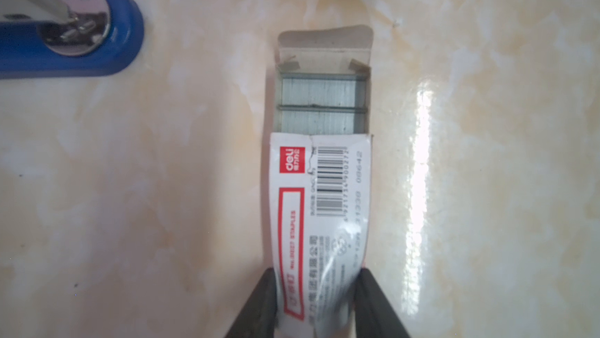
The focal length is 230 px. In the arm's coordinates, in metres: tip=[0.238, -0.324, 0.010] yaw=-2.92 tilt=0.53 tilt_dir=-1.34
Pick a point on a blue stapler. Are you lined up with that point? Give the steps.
Blue stapler: pixel (66, 26)
Going straight down, the gripper lands at: (314, 283)
Gap right in the picture ≈ -0.099 m
Gap up in the picture ≈ 0.097 m
Picture right, in the arm's axes = (cos(yaw), sin(yaw)) = (cos(-2.92), sin(-2.92)) = (-0.976, -0.220)
Picture up, in the arm's axes = (-sin(yaw), cos(yaw)) = (0.220, -0.976)
Move = gap right * picture right + gap up * picture up = -0.099 * (-0.976, -0.220) + 0.097 * (0.220, -0.976) = (0.118, -0.073) m
New position = tip + move = (0.238, -0.324) + (0.118, -0.073) = (0.356, -0.397) m
Distance to move = sqrt(0.118^2 + (-0.073)^2) = 0.139 m
Lined up (within 0.02 m)? 0.139 >= 0.02, so no
